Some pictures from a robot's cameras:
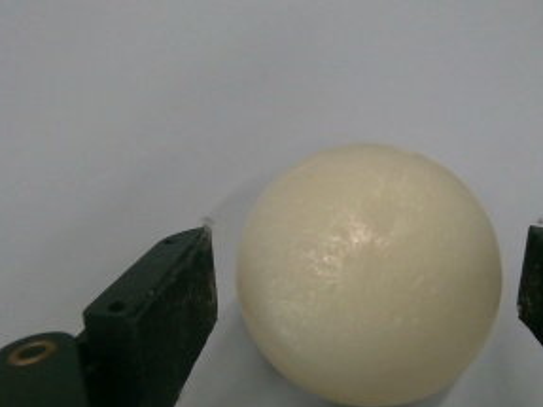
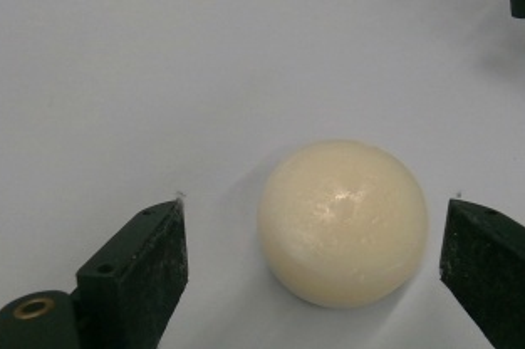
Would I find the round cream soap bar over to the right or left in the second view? right
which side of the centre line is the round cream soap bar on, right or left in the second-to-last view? right
